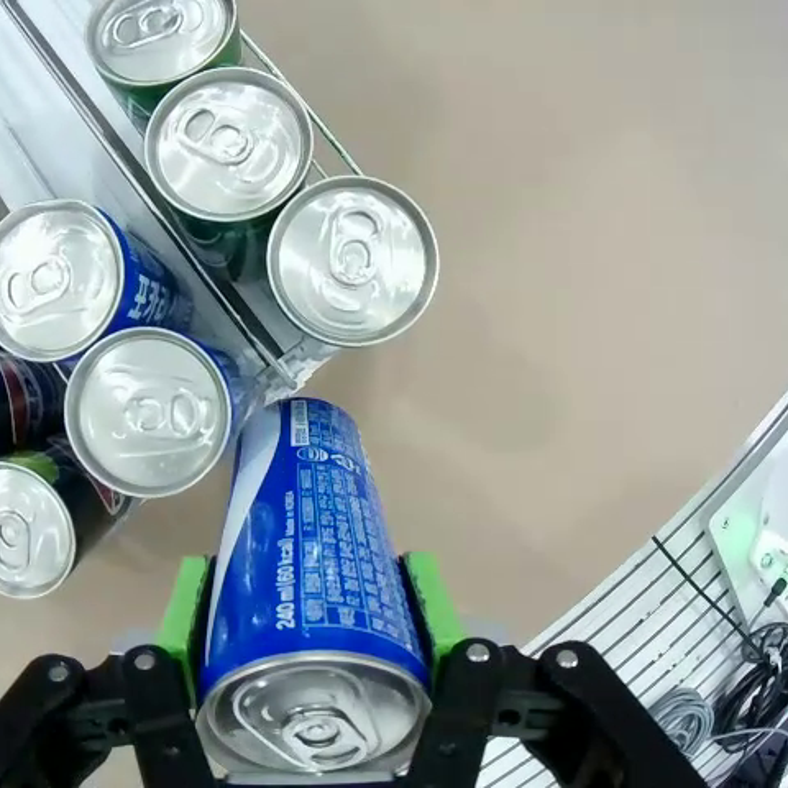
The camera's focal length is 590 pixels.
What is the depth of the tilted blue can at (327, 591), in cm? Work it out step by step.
True span ≈ 4.3 cm
Endpoints: (210, 591), (406, 591)
Span in the image = 406 - 210 = 196 px
Depth = focal length · true span / span in the image = 590 · 4.3 / 196 = 12.9 cm
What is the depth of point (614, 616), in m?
0.488
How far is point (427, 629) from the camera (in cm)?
11.6
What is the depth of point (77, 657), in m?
0.329
